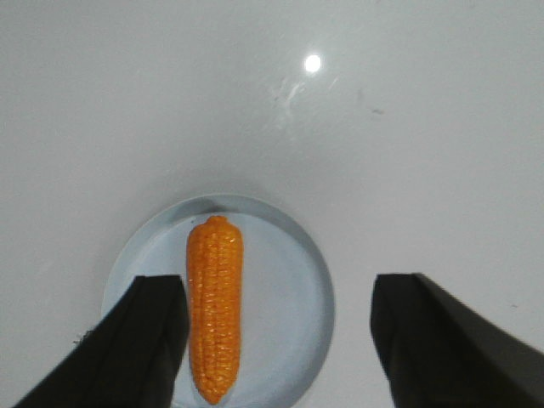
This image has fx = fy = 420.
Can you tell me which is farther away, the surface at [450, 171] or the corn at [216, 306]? The surface at [450, 171].
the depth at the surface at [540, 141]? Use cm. 38 cm.
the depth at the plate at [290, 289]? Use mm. 350 mm.
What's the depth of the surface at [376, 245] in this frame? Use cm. 36 cm.
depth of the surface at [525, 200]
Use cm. 37 cm.
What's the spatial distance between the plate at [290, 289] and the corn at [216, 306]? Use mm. 71 mm.
